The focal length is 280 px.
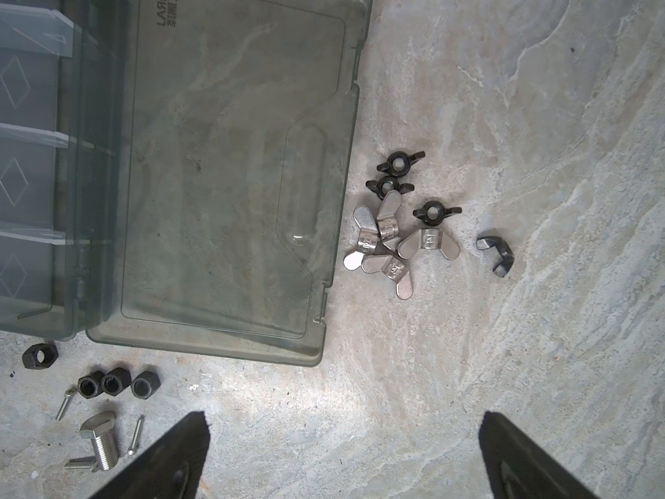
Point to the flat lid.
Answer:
[224, 173]

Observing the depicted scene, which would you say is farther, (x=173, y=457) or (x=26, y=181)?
(x=26, y=181)

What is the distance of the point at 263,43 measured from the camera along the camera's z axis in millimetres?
253

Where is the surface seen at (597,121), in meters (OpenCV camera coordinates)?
(0.225, -0.101, 0.235)

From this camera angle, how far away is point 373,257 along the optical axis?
240 mm

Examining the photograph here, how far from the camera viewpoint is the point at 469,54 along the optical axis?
241 mm

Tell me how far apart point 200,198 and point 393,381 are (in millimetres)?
242

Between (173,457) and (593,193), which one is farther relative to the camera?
(593,193)

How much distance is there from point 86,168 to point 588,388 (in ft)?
1.549

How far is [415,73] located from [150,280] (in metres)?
0.298

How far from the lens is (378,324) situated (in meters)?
0.258

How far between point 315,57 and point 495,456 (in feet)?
0.917

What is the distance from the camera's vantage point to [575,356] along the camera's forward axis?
24.5 centimetres

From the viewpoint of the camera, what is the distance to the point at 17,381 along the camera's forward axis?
0.954ft

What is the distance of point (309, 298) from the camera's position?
262 millimetres

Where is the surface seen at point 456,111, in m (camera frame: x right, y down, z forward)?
(0.107, -0.110, 0.244)

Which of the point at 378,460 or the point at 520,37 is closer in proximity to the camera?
the point at 520,37

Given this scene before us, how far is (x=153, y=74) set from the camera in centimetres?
26.2
